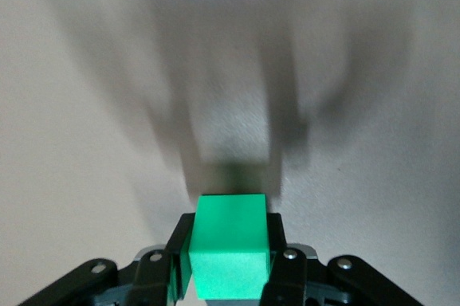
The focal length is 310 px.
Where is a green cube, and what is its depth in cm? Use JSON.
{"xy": [229, 247], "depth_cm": 13.4}
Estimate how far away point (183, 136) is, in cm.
15.1
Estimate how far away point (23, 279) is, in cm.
20.8
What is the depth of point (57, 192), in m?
0.171
